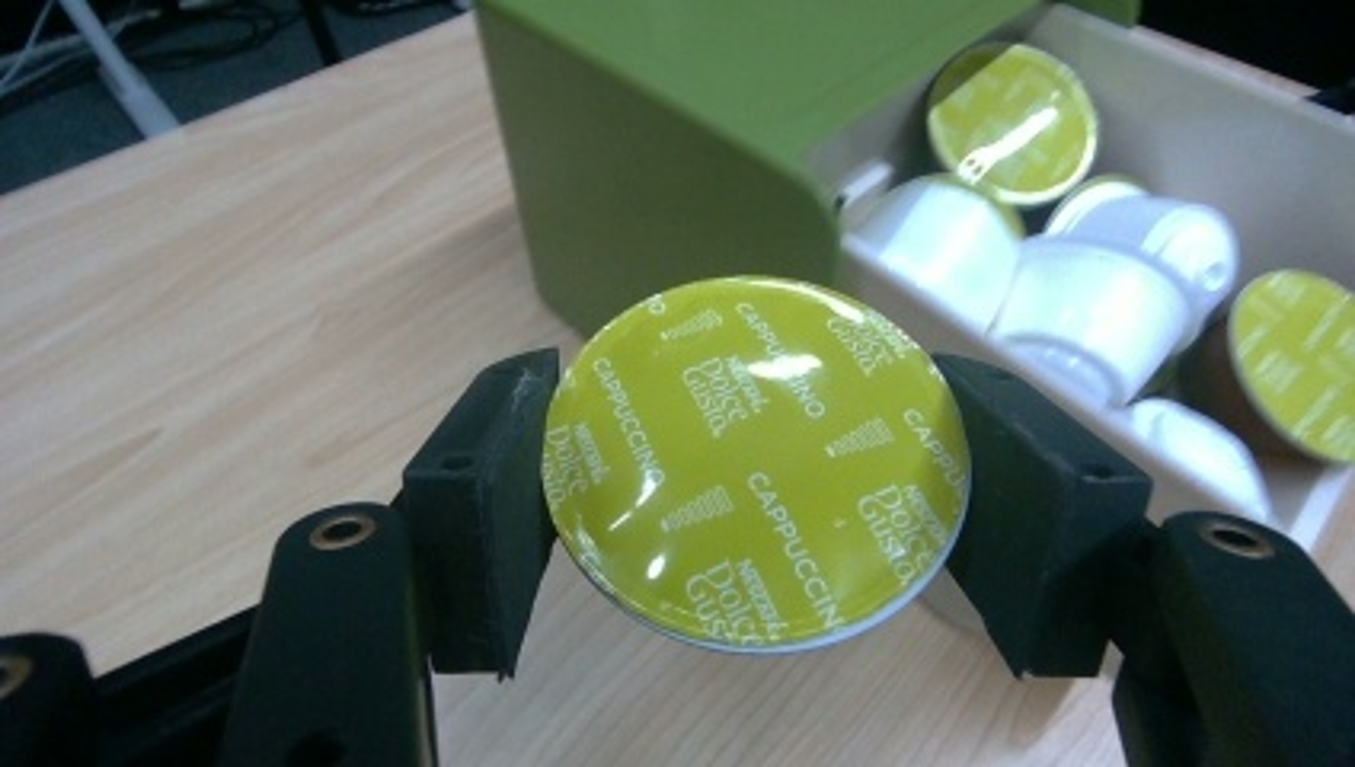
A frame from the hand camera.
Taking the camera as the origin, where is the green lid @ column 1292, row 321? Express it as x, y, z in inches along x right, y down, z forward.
(6.3, -0.6, 7.1)
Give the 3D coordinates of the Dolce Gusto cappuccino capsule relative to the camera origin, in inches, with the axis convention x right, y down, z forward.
(0.3, 0.3, 3.0)
